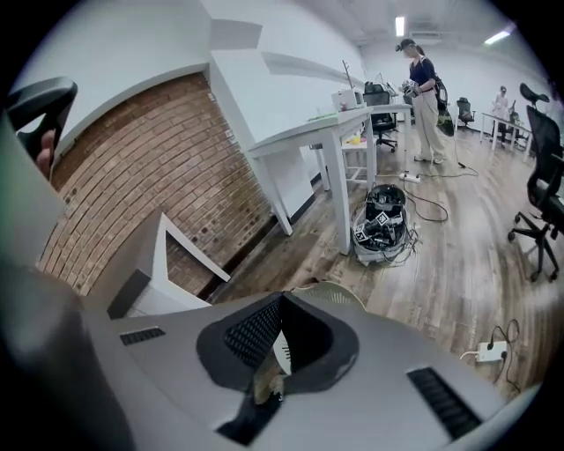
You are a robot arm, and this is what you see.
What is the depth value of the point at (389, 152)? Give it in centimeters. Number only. 161.8
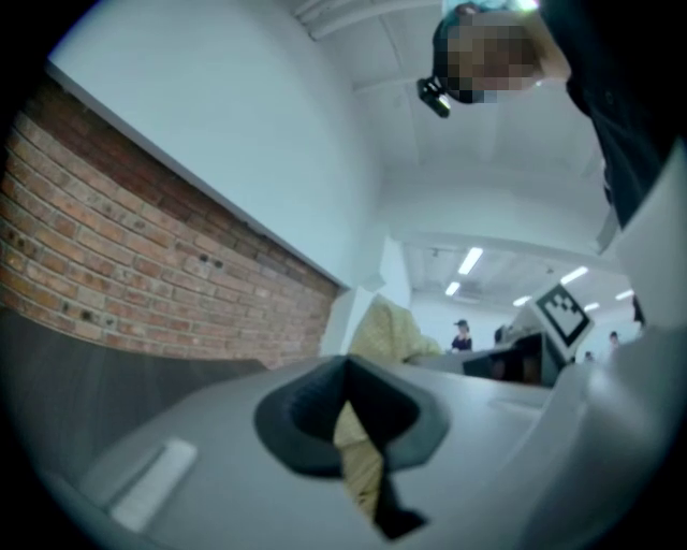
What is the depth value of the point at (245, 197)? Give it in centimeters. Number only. 53.5
